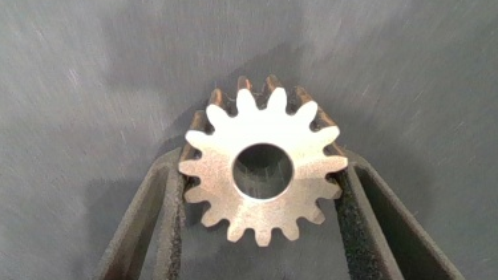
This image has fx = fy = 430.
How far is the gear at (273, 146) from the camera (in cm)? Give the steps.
Real span ~ 3.9 cm
Endpoints: (228, 219), (307, 94)
Span in pixels = sqrt((307 - 228)**2 + (219 - 94)**2) = 148 px
Distance from the camera = focal length * real span / span in pixels = 430 * 3.9 / 148 = 11.3 cm
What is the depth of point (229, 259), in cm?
15.8
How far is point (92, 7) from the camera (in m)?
0.13
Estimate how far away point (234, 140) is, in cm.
10.8
